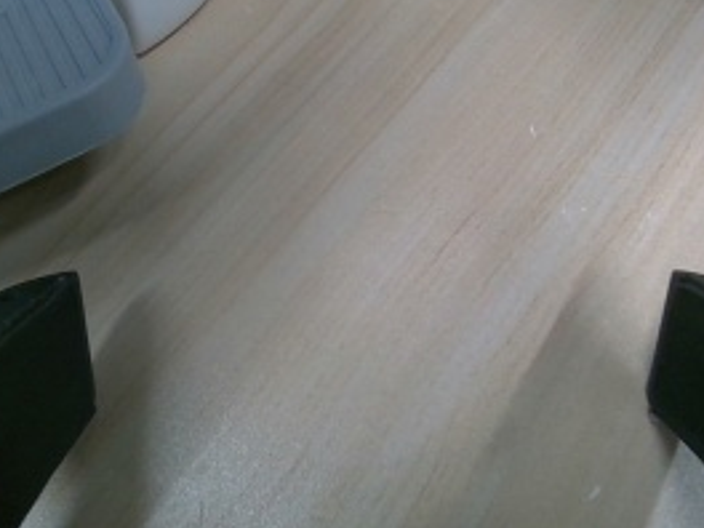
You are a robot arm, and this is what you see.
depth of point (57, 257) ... 0.11 m
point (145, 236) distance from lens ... 0.11 m
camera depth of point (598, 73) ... 0.13 m
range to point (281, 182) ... 0.12 m
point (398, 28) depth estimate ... 0.14 m
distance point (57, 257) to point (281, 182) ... 0.05 m
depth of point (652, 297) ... 0.11 m
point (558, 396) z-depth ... 0.10 m
